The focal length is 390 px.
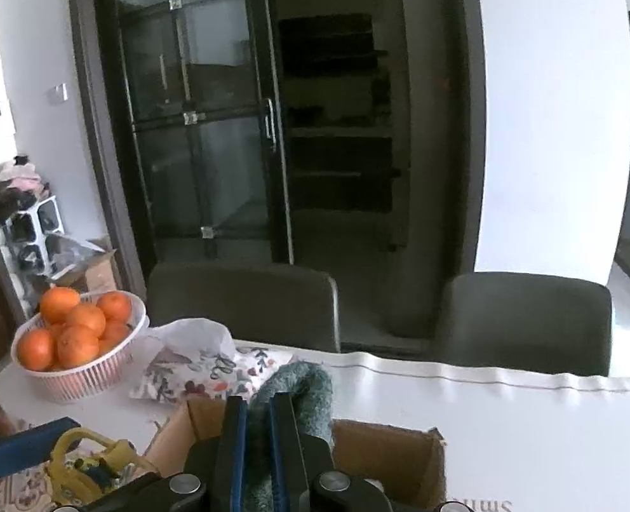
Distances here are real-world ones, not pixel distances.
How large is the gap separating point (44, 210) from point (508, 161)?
1.953m

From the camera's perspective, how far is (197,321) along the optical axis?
49.7cm

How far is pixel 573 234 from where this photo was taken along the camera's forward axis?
47.41 inches

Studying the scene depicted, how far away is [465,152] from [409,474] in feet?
3.893

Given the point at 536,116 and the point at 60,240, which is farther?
the point at 60,240

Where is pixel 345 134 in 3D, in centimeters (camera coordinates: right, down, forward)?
(24.4, -89.5, 280.7)

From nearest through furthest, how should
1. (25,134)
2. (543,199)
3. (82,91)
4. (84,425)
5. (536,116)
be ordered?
(84,425) < (536,116) < (543,199) < (82,91) < (25,134)

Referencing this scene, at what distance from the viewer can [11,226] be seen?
1.489 m

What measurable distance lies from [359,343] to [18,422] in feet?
4.653

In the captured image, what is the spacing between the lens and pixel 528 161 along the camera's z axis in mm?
1151

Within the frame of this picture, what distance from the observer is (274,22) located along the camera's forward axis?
124.9 centimetres

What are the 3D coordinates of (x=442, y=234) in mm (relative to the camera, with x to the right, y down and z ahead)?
(525, -98, 1547)

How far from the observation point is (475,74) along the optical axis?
1.082 meters

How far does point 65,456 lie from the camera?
5.18 inches

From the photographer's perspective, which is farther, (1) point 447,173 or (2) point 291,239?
(2) point 291,239

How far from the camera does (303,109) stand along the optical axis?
9.025 feet

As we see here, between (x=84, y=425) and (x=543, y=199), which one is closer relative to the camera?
(x=84, y=425)

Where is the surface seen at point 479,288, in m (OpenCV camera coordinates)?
(0.277, 0.047, 0.618)

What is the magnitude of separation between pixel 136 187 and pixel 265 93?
0.743m

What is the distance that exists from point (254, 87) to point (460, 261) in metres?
0.978

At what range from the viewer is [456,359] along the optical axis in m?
0.606

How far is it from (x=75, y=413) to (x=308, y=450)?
0.555m

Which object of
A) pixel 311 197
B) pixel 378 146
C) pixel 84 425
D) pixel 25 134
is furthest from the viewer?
pixel 311 197
